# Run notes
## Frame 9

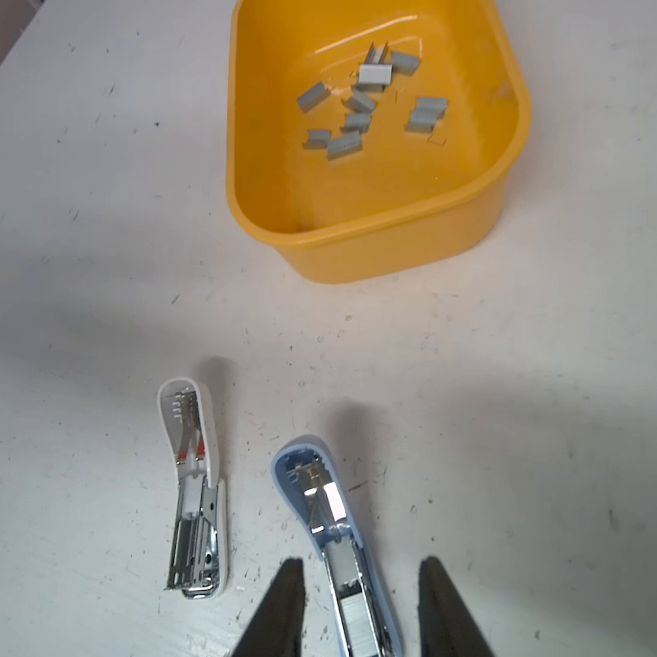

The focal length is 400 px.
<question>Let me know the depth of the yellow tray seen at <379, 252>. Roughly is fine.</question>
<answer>22 cm</answer>
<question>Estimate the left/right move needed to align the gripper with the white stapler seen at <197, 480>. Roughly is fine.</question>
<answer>9 cm to the left</answer>
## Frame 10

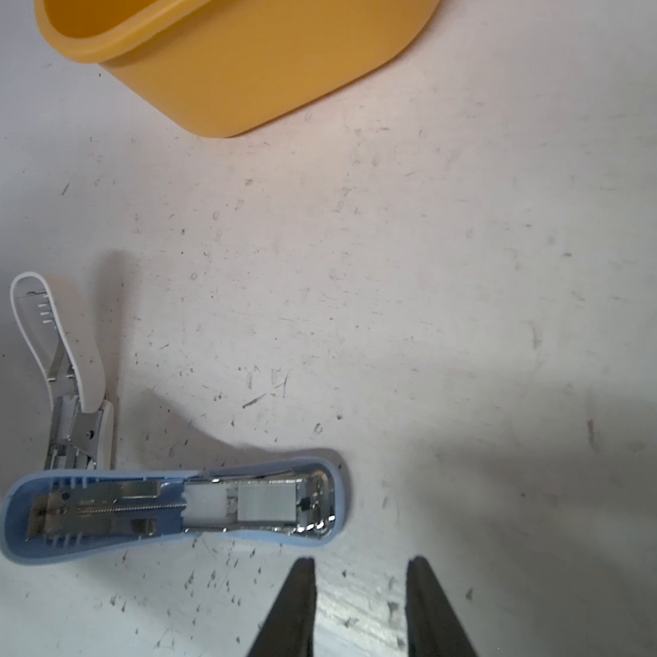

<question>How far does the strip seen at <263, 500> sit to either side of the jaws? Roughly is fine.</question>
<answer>3 cm to the left</answer>
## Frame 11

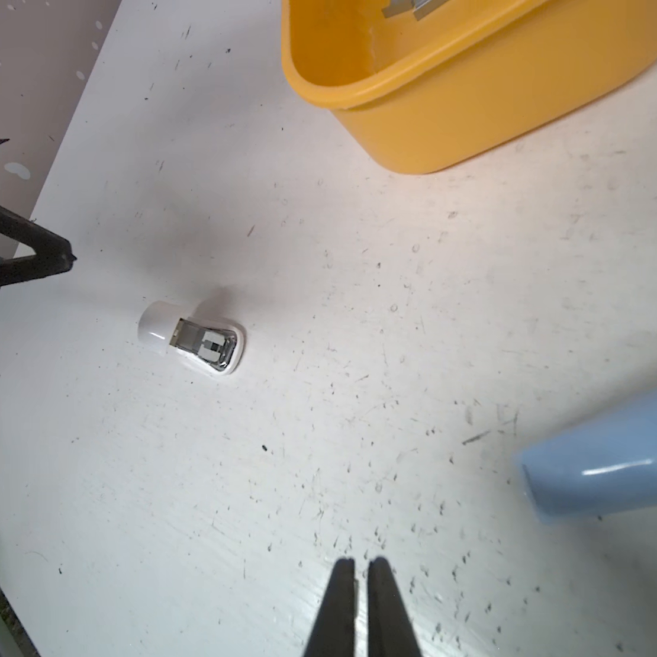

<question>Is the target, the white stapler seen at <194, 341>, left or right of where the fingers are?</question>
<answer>Left</answer>
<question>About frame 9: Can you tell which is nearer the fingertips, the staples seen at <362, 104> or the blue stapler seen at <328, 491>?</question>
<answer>The blue stapler</answer>
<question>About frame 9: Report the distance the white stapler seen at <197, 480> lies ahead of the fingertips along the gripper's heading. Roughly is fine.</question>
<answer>11 cm</answer>
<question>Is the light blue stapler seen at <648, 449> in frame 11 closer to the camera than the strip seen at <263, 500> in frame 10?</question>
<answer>Yes</answer>
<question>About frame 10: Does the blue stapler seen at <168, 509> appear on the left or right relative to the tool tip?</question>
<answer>Left</answer>
